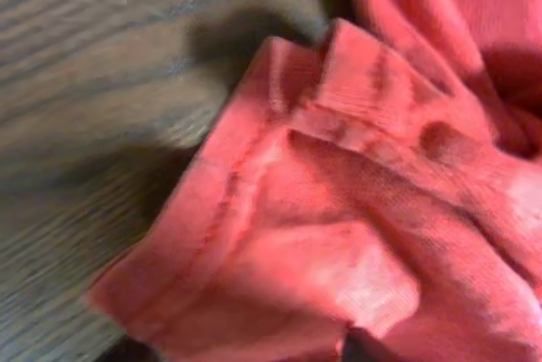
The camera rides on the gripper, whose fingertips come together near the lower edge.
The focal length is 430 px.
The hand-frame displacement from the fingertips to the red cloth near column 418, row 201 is 3.6 cm to the right, 3.2 cm up and 0.9 cm forward.
